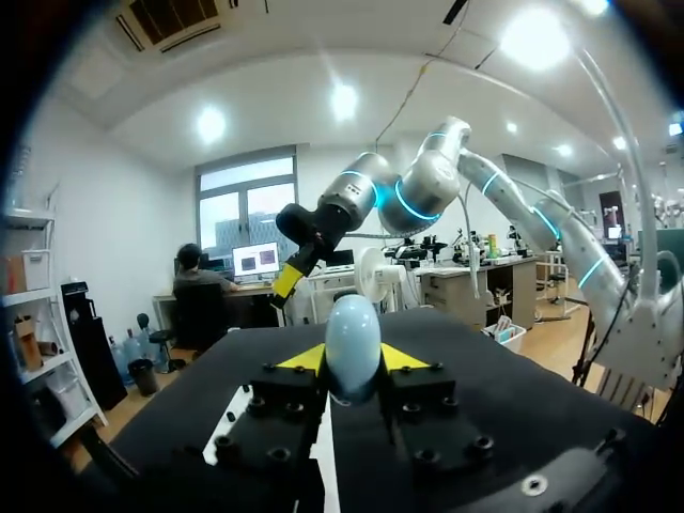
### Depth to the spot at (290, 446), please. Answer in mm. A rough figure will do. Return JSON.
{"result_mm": 48}

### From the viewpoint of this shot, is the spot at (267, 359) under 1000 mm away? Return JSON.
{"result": true}

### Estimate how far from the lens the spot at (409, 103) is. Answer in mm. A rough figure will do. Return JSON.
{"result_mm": 1898}

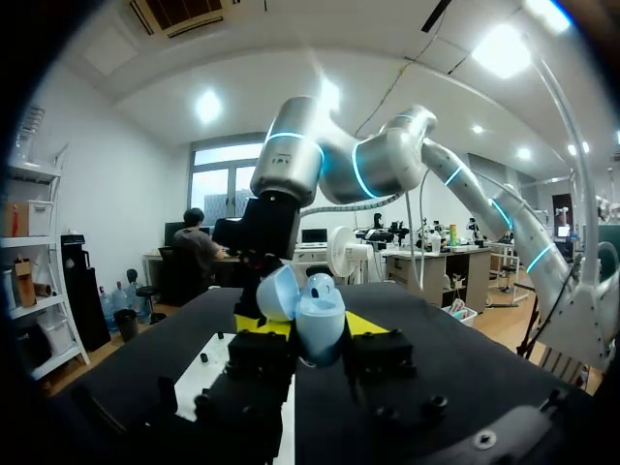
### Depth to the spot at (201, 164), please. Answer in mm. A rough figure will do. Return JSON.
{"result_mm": 2848}

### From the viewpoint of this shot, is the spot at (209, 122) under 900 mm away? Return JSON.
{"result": false}

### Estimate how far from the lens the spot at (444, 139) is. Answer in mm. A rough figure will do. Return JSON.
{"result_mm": 2632}

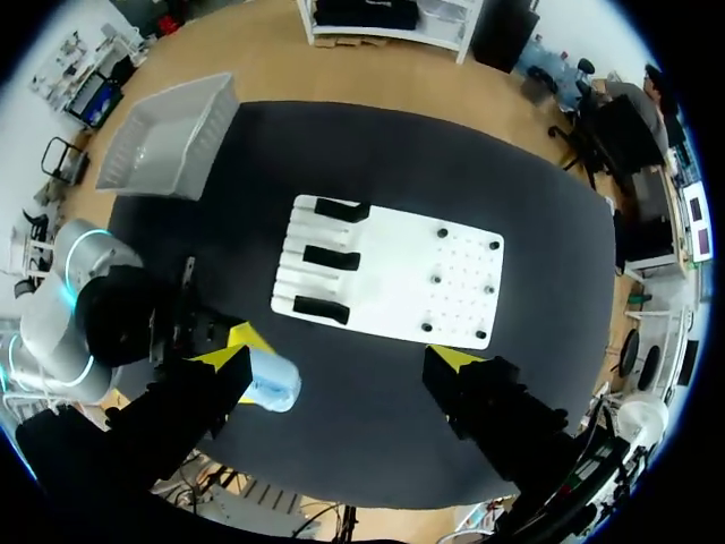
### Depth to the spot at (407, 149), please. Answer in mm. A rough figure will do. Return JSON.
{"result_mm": 316}

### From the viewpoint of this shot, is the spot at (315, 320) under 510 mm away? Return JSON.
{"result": true}

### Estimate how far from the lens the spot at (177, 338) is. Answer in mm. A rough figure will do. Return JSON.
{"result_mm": 158}

